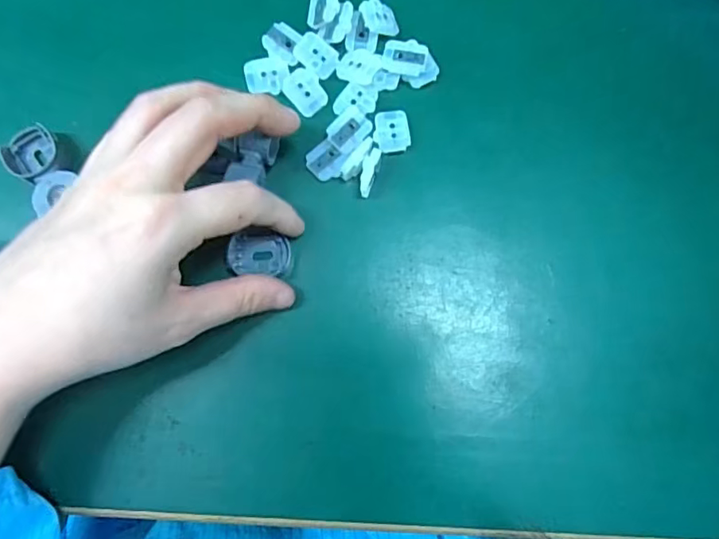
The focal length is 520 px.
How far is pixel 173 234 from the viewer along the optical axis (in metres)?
0.191

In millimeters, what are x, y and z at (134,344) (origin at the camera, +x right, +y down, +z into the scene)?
(-85, 28, 197)

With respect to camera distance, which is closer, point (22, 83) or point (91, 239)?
point (91, 239)

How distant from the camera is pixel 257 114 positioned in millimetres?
215

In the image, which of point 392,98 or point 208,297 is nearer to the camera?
point 208,297

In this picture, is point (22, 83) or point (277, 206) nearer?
point (277, 206)

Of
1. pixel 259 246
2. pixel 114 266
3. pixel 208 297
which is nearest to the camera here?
pixel 114 266

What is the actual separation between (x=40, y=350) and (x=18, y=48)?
195 millimetres

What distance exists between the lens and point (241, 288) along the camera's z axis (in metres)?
0.225

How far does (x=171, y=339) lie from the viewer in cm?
20.6

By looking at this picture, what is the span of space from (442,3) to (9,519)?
0.997 feet

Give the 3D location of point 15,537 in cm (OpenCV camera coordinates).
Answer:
(-13.5, 10.5, 20.6)

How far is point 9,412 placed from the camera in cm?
18.3

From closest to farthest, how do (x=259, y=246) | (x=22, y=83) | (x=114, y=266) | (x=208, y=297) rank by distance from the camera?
(x=114, y=266), (x=208, y=297), (x=259, y=246), (x=22, y=83)

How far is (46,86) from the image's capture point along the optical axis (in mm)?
286

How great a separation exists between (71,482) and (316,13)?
250mm

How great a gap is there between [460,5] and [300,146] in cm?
11.5

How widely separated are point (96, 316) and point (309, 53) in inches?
6.40

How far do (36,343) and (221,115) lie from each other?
4.15 inches

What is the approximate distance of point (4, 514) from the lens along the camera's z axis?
19.7 centimetres

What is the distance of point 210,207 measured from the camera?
19.8 centimetres

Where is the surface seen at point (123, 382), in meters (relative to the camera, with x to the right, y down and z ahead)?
(-0.108, 0.052, 0.240)

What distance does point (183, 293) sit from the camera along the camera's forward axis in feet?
0.688
